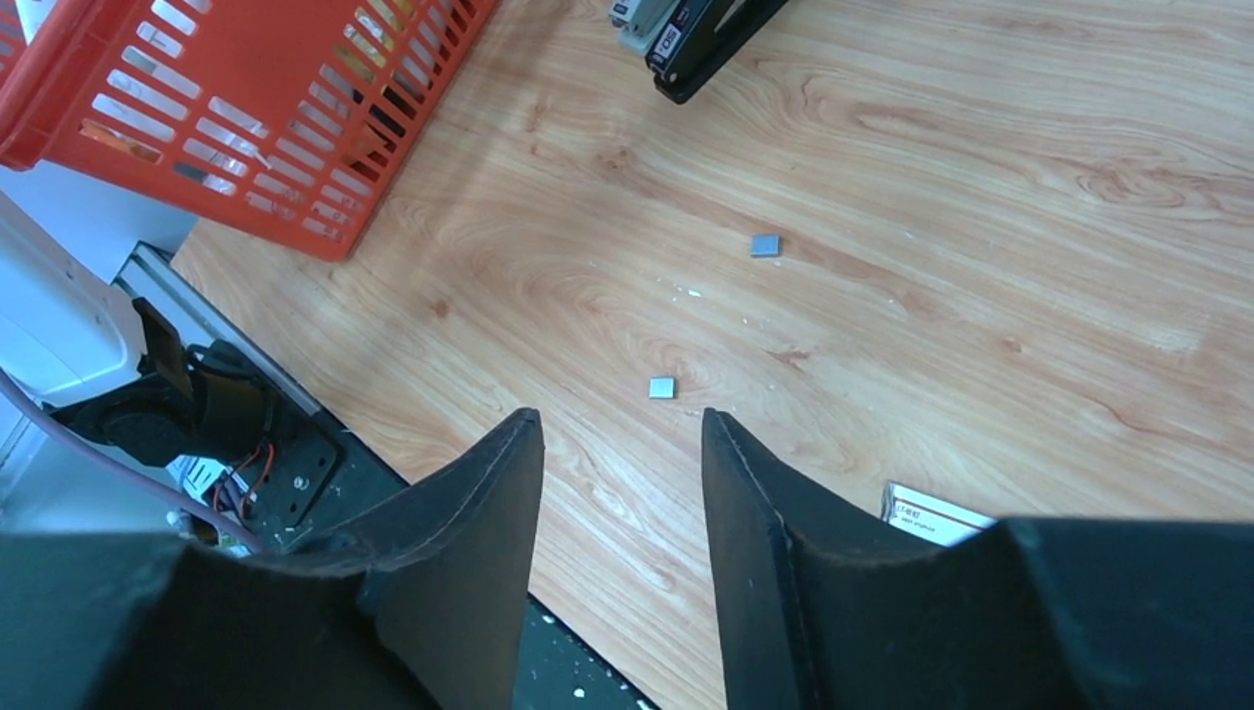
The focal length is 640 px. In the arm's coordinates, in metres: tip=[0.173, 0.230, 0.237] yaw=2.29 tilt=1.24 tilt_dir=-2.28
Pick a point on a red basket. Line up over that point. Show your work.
Red basket: pixel (241, 107)
Going straight down, the gripper lands at: (771, 510)
Gap right in the image ≈ -0.290 m
Gap up in the image ≈ 0.251 m
Image right, in the arm's axes = (cos(yaw), sin(yaw)) = (cos(2.29), sin(2.29)) = (-0.659, 0.752)
Image up, in the arm's axes = (-sin(yaw), cos(yaw)) = (-0.752, -0.659)
Move = gap right × image right + gap up × image up = -0.290 × (-0.659, 0.752) + 0.251 × (-0.752, -0.659) = (0.002, -0.383) m
New position = tip + move = (0.173, 0.230) + (0.002, -0.383) = (0.175, -0.153) m
Distance to move = √(0.002² + (-0.383)²) = 0.383 m
Lined up already (within 0.02 m)? 0.383 ≥ 0.02, so no
